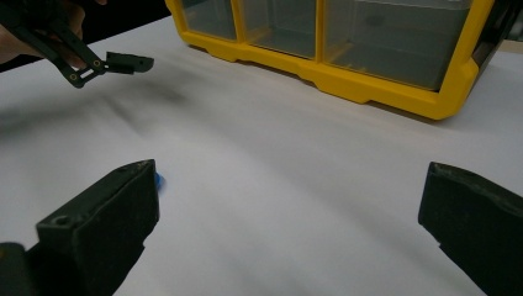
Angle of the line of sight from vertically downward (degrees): 48°
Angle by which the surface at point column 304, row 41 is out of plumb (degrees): 4°
